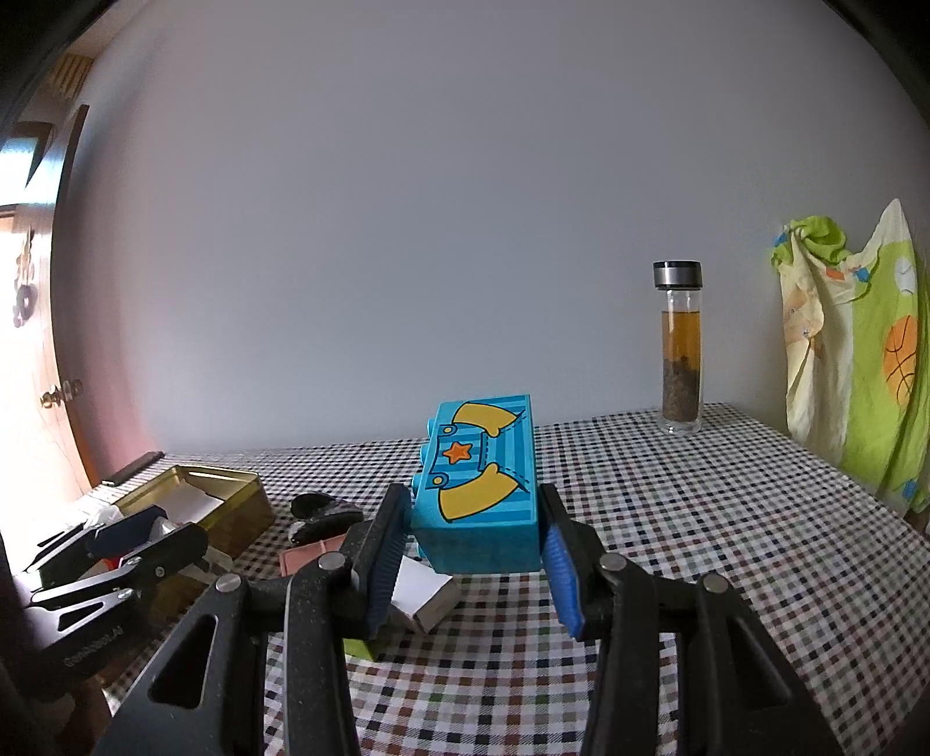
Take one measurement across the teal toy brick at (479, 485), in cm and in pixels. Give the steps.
Physical size ≈ 3.8 cm
Endpoints: (413, 489), (536, 482)
Apparent size = √((536 − 413)² + (489 − 482)²) = 123 px
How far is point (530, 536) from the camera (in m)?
0.096
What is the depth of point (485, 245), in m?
0.437
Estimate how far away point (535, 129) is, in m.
0.382
